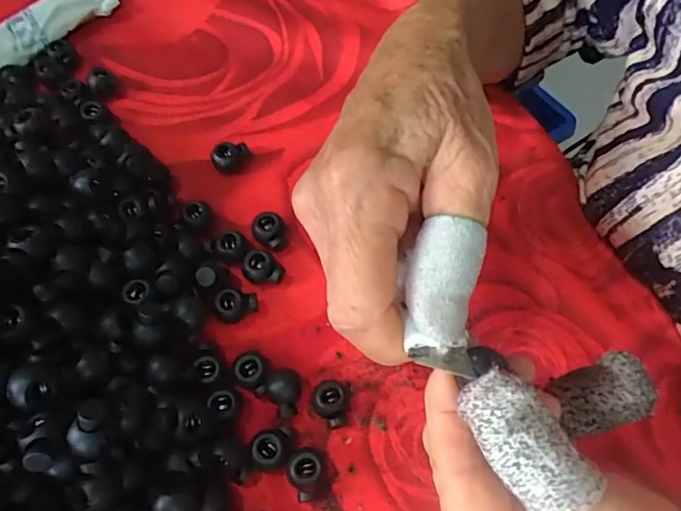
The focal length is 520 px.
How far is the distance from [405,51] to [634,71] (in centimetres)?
12.4

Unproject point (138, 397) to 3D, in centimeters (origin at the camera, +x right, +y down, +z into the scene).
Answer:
(-7.5, 5.2, 19.3)

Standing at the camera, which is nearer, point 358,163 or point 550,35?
point 358,163

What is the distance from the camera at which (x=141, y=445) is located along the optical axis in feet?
0.621

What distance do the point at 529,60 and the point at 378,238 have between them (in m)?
0.176

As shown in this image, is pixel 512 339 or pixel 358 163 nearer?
pixel 358 163

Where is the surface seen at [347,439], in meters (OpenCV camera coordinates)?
(0.003, 0.076, 0.215)

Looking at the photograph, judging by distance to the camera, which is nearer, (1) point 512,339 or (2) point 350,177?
(2) point 350,177

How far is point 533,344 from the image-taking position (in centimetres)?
23.1

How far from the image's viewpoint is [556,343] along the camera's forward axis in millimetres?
231

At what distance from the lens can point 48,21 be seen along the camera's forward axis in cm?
29.9

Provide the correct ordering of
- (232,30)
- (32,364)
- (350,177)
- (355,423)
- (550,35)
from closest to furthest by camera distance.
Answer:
(350,177) → (32,364) → (355,423) → (550,35) → (232,30)

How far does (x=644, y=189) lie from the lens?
0.210 m

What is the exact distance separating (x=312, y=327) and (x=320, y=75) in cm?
15.4

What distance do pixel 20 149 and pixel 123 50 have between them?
12.1 centimetres

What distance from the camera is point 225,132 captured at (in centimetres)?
28.2

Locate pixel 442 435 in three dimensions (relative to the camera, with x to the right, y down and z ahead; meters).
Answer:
(0.032, 0.056, 0.162)

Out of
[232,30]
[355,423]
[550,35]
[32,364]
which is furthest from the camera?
[232,30]

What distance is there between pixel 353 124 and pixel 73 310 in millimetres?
127

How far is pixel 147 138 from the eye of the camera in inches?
11.05

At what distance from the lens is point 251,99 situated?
0.294 metres

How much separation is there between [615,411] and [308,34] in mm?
256

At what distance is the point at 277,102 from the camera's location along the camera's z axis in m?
0.292
